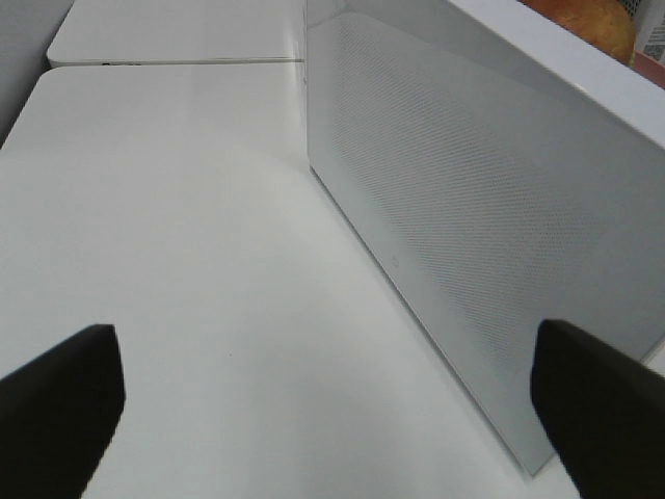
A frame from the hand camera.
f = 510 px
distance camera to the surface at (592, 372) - 98 mm.
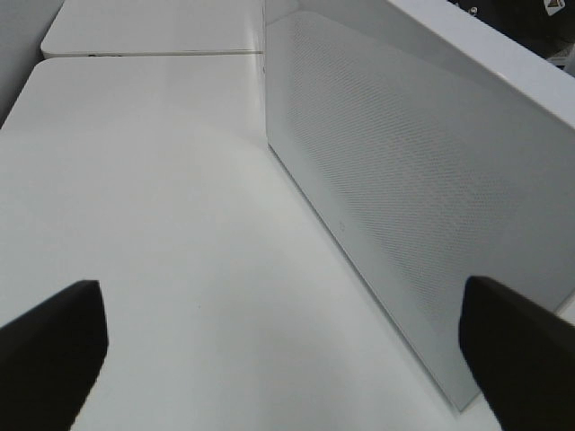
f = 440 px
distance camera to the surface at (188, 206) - 464 mm.
